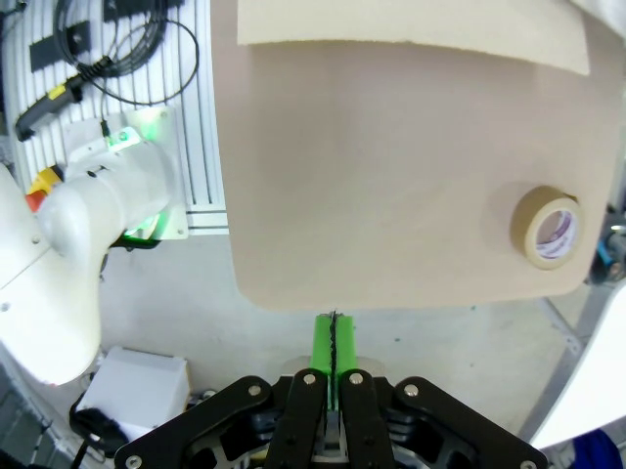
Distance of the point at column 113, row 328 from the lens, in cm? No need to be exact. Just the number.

172

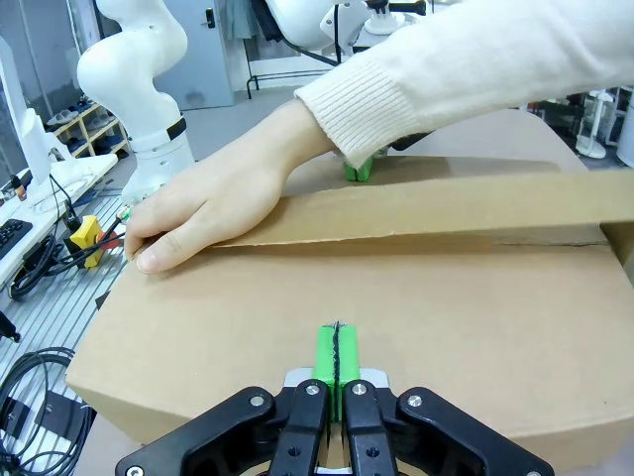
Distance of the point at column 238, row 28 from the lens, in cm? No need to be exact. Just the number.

320

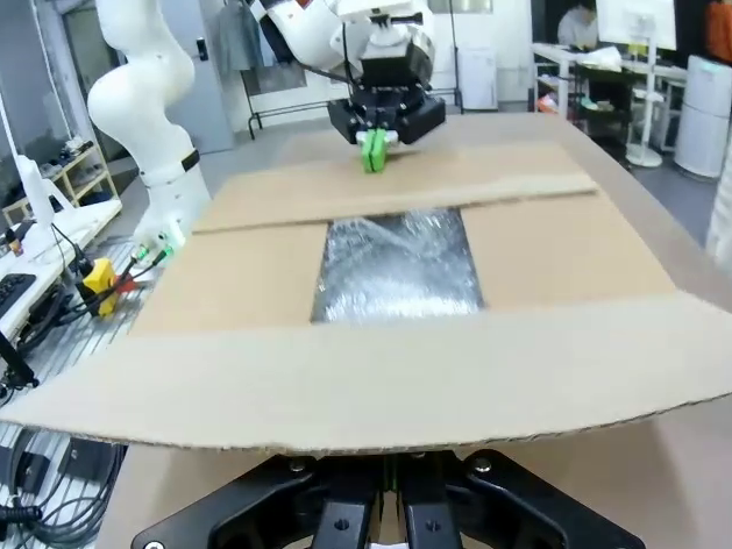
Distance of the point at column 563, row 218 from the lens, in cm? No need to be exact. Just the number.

28

